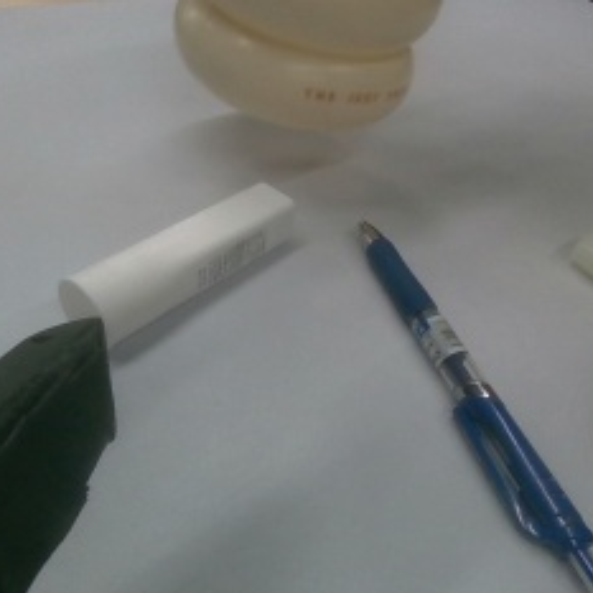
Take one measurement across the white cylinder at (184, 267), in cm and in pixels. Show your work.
True span ≈ 2.4 cm
Edges: (166, 230), (198, 294)
Span in the image = sqrt((198 - 166)^2 + (294 - 230)^2) = 72 px
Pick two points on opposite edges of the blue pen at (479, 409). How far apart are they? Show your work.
True span ≈ 1.5 cm
Edges: (458, 424), (498, 397)
Span in the image = sqrt((498 - 458)^2 + (424 - 397)^2) = 48 px
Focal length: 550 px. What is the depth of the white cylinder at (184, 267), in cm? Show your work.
Distance = focal length * true span / span in the image = 550 * 2.4 / 72 = 18.3 cm
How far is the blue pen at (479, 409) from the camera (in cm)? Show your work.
Distance = focal length * true span / span in the image = 550 * 1.5 / 48 = 17.2 cm
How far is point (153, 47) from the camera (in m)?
0.340
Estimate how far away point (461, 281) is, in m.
0.222
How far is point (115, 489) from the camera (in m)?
0.143
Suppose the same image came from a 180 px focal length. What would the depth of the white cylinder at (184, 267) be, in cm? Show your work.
Distance = focal length * true span / span in the image = 180 * 2.4 / 72 = 6.0 cm
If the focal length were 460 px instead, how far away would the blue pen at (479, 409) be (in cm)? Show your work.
Distance = focal length * true span / span in the image = 460 * 1.5 / 48 = 14.4 cm
